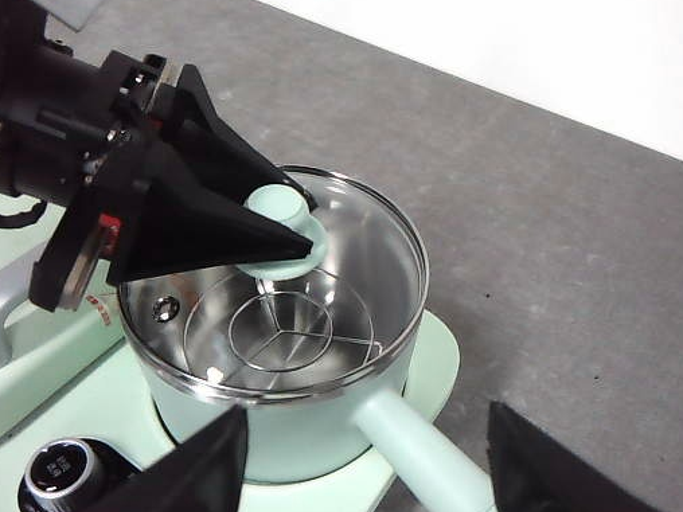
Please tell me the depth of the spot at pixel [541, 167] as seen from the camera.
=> about 62.4 centimeters
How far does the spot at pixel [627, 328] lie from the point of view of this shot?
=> about 48.0 centimeters
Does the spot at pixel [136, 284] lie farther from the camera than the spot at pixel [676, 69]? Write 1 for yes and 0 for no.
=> 0
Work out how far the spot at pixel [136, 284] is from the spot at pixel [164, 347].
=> about 3.6 centimeters
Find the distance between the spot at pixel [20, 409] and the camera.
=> about 33.8 centimeters
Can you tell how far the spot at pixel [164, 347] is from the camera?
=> about 31.7 centimeters
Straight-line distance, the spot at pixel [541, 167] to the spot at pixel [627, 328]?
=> about 21.0 centimeters
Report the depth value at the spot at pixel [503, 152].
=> about 63.9 centimeters
